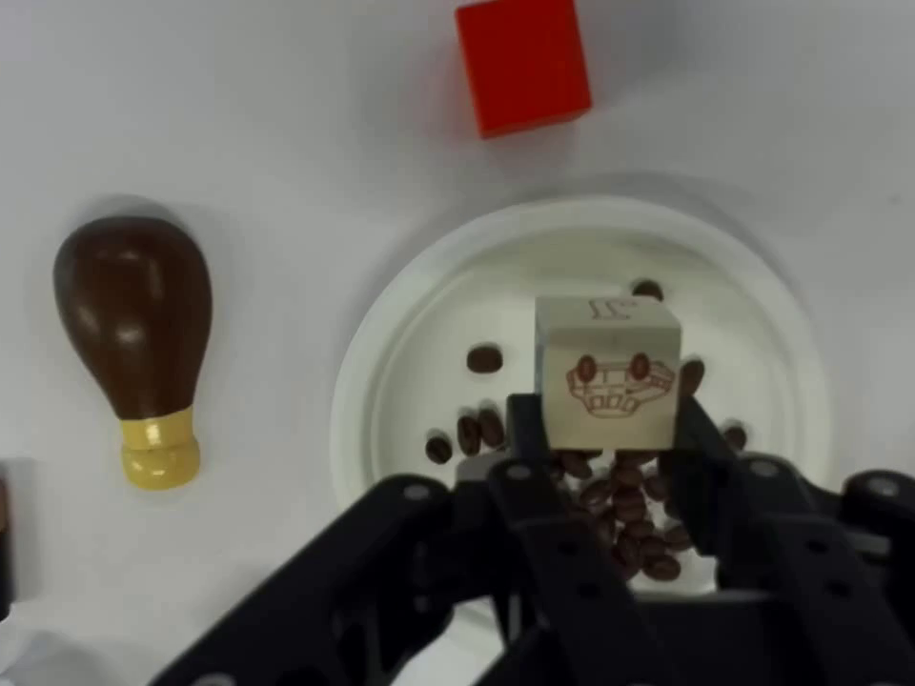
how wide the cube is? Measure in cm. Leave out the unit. 3.2
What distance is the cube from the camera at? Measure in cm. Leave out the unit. 15.3
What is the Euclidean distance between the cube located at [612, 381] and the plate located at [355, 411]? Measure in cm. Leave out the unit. 9.1
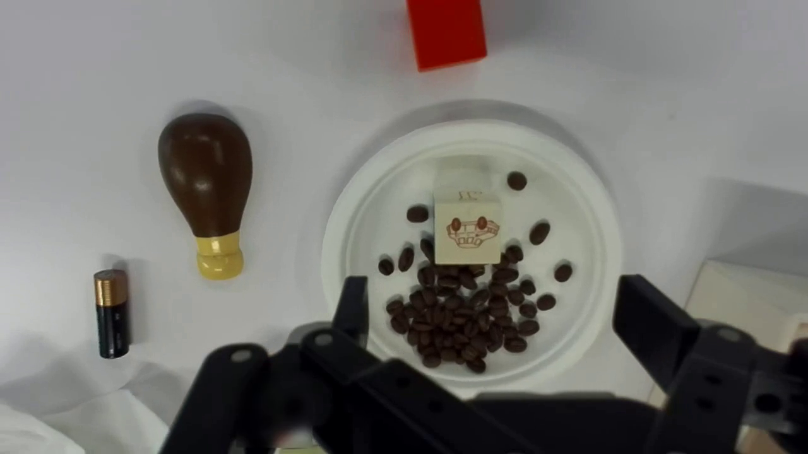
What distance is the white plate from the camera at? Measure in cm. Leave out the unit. 23.5
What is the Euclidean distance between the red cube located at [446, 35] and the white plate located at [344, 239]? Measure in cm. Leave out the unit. 10.8
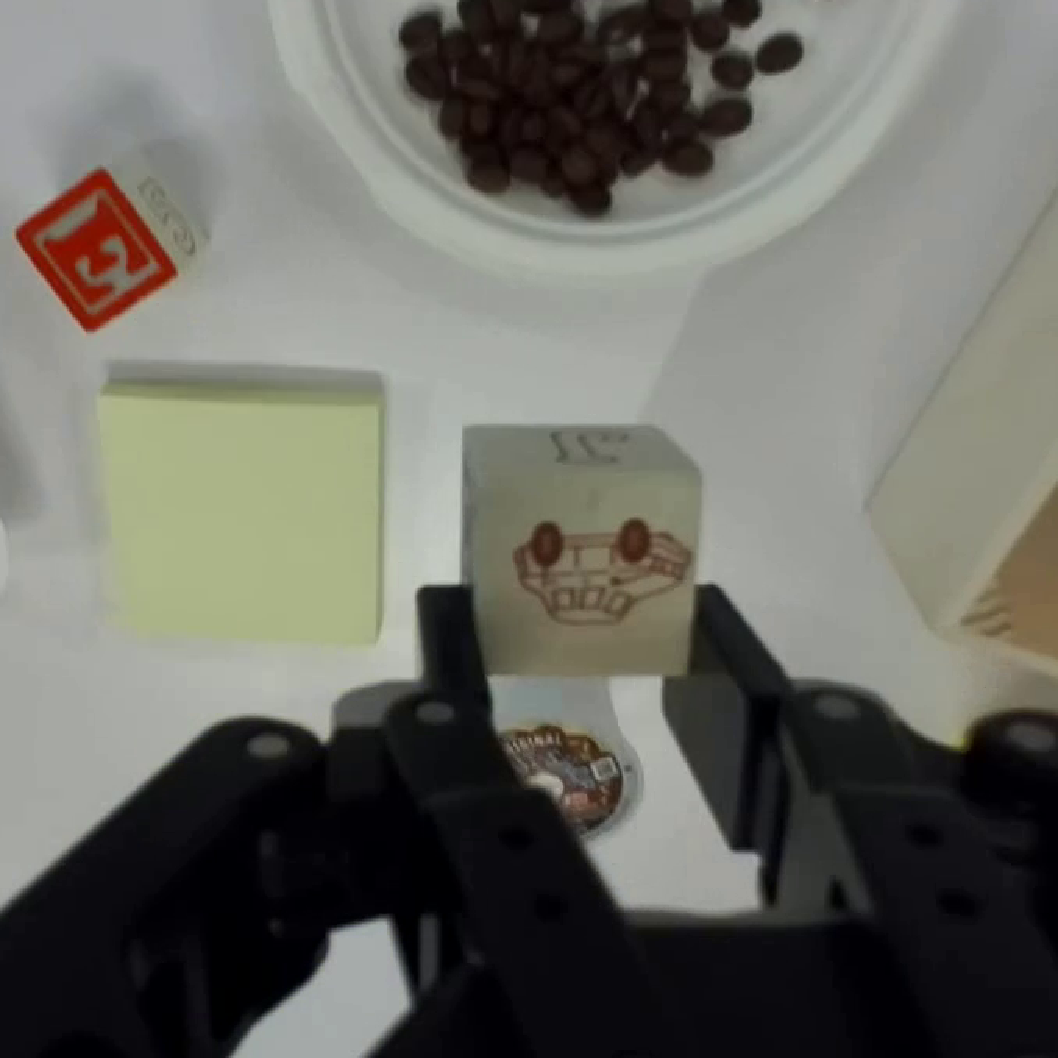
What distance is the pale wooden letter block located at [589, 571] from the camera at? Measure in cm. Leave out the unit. 15.5
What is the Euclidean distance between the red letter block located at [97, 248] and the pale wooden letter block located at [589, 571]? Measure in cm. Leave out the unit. 16.0
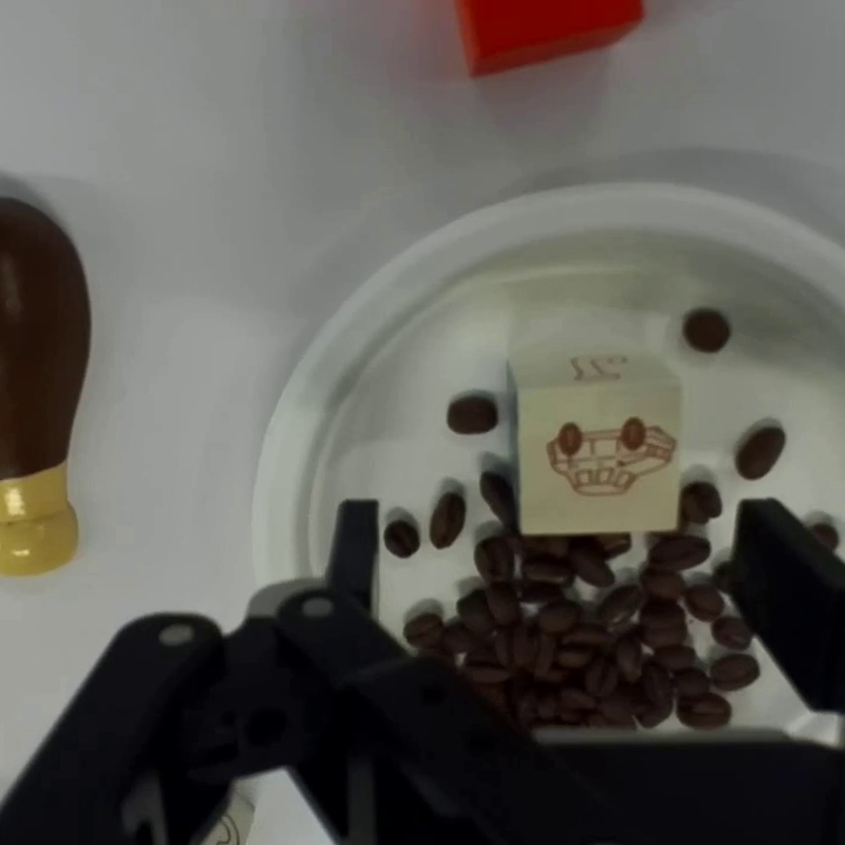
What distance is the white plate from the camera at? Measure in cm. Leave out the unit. 18.6
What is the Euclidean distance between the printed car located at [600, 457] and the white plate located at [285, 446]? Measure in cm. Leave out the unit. 6.8
